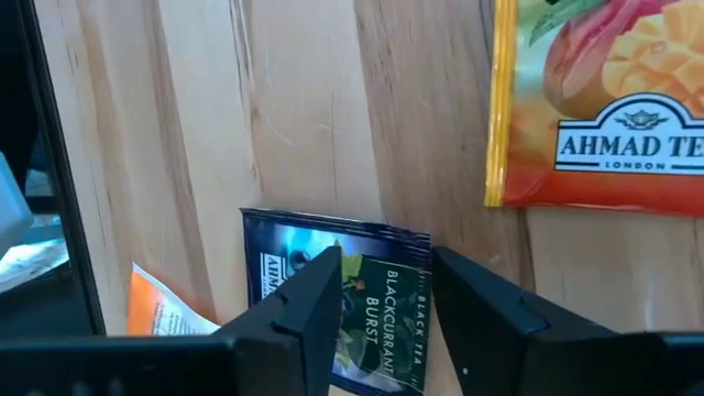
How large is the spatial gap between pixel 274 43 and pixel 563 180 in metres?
0.103

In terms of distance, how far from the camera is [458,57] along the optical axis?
10.0 cm

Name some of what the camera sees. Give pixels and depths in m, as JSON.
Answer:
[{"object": "black sachet", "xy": [350, 297], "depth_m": 0.122}]

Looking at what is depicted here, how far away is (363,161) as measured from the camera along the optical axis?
0.118 m

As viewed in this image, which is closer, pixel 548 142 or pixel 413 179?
pixel 548 142

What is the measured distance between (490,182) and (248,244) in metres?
0.092

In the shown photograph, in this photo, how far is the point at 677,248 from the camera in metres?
0.084

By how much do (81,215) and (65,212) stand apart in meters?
0.014

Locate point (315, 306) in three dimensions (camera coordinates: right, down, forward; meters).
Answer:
(-0.008, 0.020, 0.067)

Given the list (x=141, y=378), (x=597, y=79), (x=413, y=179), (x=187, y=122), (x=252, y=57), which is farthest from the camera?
(x=187, y=122)

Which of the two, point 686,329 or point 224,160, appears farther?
point 224,160

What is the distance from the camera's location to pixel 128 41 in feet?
0.534

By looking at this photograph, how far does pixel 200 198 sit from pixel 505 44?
13.0 cm

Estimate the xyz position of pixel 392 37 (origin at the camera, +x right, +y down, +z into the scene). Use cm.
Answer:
(1.0, -4.8, 10.7)

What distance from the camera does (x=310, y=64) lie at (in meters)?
0.121

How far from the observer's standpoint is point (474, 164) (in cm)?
10.2

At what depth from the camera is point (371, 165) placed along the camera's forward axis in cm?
11.7

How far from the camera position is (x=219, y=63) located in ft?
0.458
